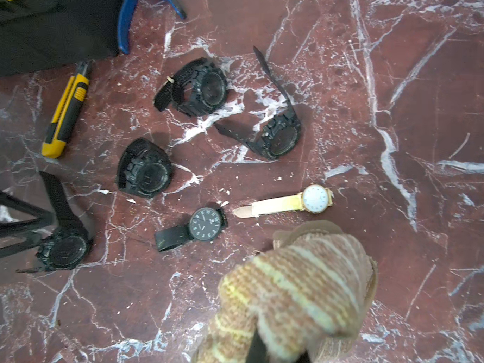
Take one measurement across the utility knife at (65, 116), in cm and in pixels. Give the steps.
Real size ~ 15.9 cm
Edges: (49, 158), (86, 62)
Size in pixels = sqrt((86 - 49)**2 + (158 - 62)**2) = 103 px
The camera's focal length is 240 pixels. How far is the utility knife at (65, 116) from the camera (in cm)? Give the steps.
Distance from the camera = focal length * real size / size in pixels = 240 * 15.9 / 103 = 37.0 cm
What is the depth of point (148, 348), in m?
0.29
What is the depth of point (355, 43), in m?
0.31
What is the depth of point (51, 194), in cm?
34.2
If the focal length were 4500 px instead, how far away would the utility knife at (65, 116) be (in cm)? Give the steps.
Distance from the camera = focal length * real size / size in pixels = 4500 * 15.9 / 103 = 694.7 cm
